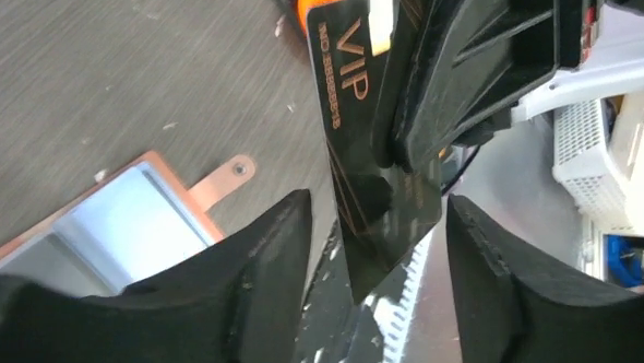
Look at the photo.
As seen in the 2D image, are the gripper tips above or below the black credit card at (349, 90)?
below

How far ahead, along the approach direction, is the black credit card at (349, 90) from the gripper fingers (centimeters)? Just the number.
0.6

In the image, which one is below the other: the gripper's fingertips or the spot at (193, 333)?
the spot at (193, 333)

